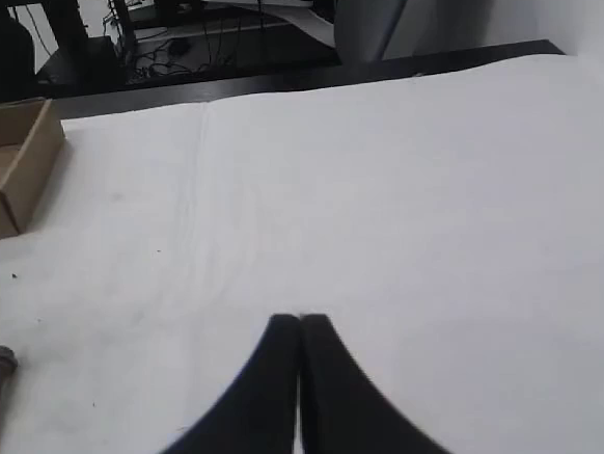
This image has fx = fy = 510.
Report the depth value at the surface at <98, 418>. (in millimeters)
About 264mm from the camera.

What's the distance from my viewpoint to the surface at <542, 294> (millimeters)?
Roughly 306mm from the viewpoint.

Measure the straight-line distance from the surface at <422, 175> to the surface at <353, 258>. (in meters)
Looks like 0.112m.

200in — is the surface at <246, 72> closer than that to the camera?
Yes

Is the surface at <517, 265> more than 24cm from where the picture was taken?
Yes

